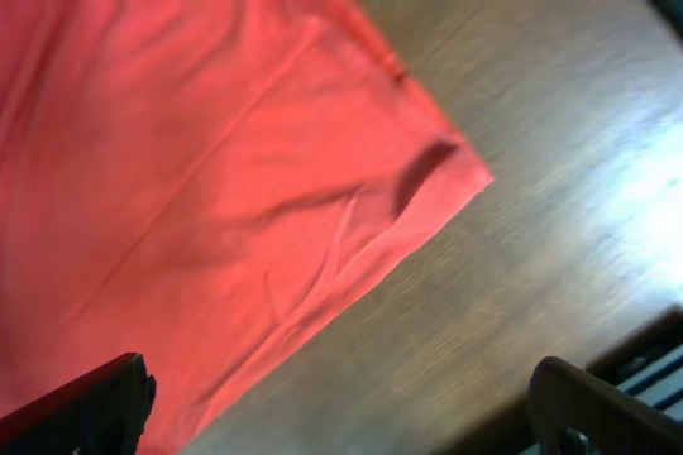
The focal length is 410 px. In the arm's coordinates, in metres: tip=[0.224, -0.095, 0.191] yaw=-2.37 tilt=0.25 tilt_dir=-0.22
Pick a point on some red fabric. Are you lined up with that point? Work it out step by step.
Red fabric: pixel (206, 162)
Going straight down, the gripper lands at: (380, 216)
Error right in the picture ≈ -0.125 m
Error up in the picture ≈ 0.035 m
Picture right, in the arm's axes = (cos(yaw), sin(yaw)) = (cos(-2.37), sin(-2.37)) = (-0.717, -0.697)
Picture up, in the arm's axes = (-sin(yaw), cos(yaw)) = (0.697, -0.717)
Move = error right × picture right + error up × picture up = -0.125 × (-0.717, -0.697) + 0.035 × (0.697, -0.717) = (0.114, 0.062) m
Target = tip + move = (0.224, -0.095) + (0.114, 0.062) = (0.338, -0.033) m
Distance to move = √(0.114² + 0.062²) = 0.130 m
Lined up (within 0.02 m)? 0.130 ≥ 0.02, so no
